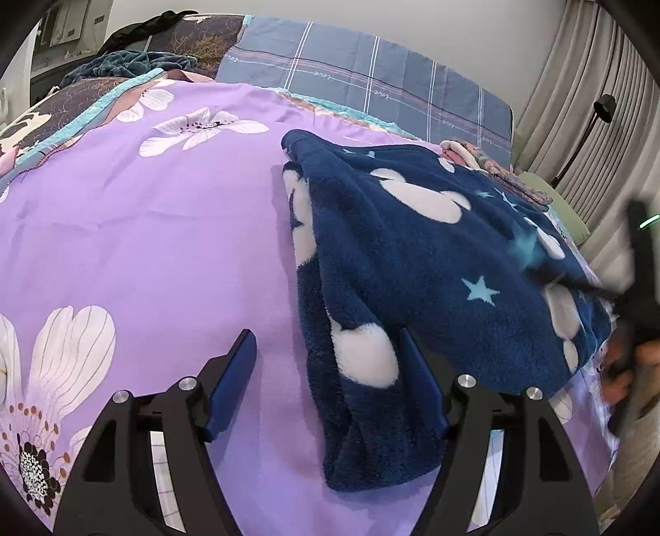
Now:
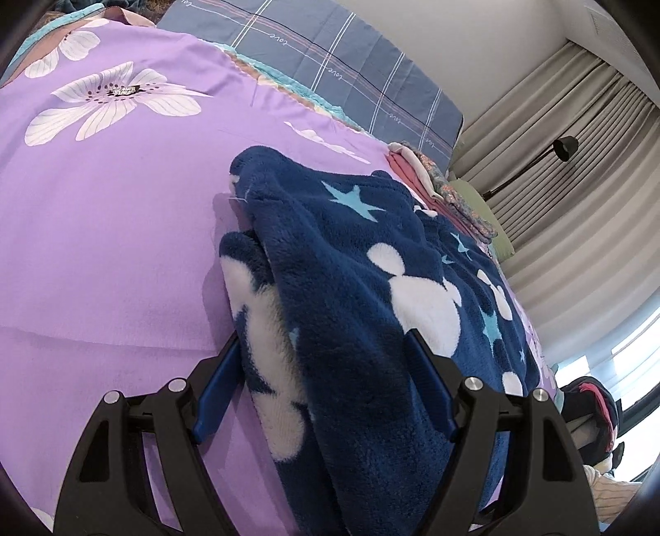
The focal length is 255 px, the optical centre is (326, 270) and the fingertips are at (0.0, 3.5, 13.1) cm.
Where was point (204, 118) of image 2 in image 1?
[272, 133]
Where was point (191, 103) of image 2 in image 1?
[261, 126]
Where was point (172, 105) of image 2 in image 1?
[248, 128]
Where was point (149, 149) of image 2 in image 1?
[238, 148]
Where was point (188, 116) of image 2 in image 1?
[261, 132]
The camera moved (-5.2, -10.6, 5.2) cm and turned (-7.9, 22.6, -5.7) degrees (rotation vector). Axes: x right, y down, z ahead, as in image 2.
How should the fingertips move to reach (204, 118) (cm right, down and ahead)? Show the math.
Same point in image 1: (272, 133)
Lens distortion: large, but it mostly cancels out here
With the camera's turn undone = (272, 133) rotated by (7.9, -22.6, 5.7) degrees = (159, 39)
Shift in y = 39 − 118 = -79 px
Pixels from centre = 39 − 270 = -231 px
Depth = (focal length × move down − pixels from centre × move ahead) ÷ shift = (255 × (-10.6) − (-231) × 5.2) ÷ (-79) = (-2703 − (-1201.2)) ÷ (-79) = -1501.8 ÷ (-79) = 19.0 cm
Right of the camera ≈ -11.6 cm
Down from the camera ≈ -14.4 cm
Offset = (right, down, depth) − fingertips = (-11.6, -14.4, 19.0) − (0.0, 3.5, 13.1) = (-11.6, -17.9, 5.9) cm
Between the fingers? no
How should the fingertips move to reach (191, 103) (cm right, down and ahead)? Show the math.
Same point in image 1: (261, 126)
Lens distortion: too large to triangulate
Depth ≈ 19.6 cm
Right of the camera ≈ -14.2 cm
Down from the camera ≈ -17.5 cm
Offset = (right, down, depth) − fingertips = (-14.2, -17.5, 19.6) − (0.0, 3.5, 13.1) = (-14.2, -21.0, 6.5) cm
Between the fingers? no
